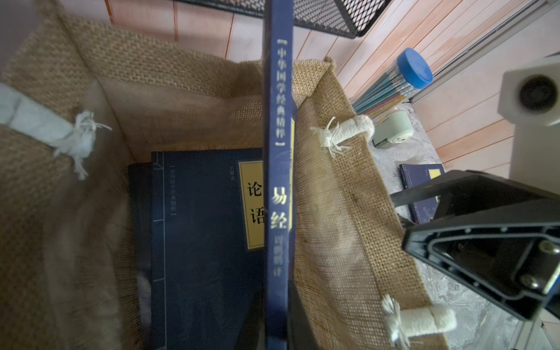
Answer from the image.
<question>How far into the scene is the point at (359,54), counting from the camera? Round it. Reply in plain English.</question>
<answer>The point at (359,54) sits about 43 cm away.</answer>
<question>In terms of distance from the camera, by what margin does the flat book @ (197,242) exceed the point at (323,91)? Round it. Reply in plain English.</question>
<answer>Roughly 3 cm.</answer>
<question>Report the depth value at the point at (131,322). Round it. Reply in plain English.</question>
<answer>Depth: 15 cm.</answer>
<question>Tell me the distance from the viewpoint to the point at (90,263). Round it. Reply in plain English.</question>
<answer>Maybe 12 cm.</answer>
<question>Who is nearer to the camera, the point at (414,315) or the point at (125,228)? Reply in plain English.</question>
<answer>The point at (414,315), I think.</answer>
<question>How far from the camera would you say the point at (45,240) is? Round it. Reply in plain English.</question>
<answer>Roughly 9 cm.</answer>
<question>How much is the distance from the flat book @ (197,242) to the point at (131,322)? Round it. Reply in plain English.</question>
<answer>Looks like 7 cm.</answer>
